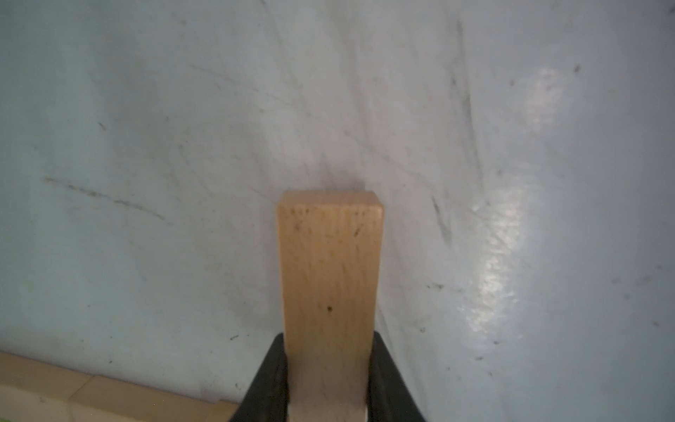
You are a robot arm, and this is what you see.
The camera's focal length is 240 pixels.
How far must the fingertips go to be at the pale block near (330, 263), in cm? 4.6cm
